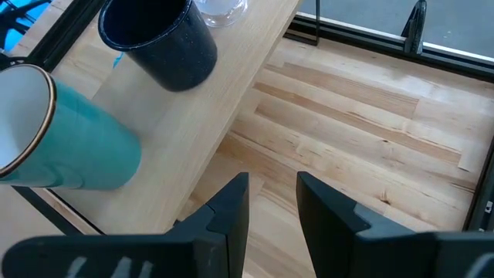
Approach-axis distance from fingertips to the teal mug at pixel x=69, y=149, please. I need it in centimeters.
Looks like 9.2 cm.
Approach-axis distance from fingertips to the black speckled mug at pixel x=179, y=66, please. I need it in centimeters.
Looks like 17.5 cm.
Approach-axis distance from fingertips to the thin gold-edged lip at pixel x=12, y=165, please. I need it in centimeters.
Looks like 6.5 cm.
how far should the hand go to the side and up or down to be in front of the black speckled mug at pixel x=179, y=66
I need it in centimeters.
8.7 cm to the left and 3.6 cm up, roughly.
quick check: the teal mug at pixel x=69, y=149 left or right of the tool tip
From what I can see, left.
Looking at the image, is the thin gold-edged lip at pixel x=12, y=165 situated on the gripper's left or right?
I'm going with left.
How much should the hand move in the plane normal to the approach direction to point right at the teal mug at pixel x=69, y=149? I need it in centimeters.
To line the gripper up with the teal mug at pixel x=69, y=149 in its own frame, it should move 16.1 cm to the left and 2.4 cm down.
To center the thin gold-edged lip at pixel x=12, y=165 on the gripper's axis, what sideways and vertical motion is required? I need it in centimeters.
Aligning the claw with the thin gold-edged lip at pixel x=12, y=165 in the tool frame takes 18.4 cm to the left and 2.5 cm down.
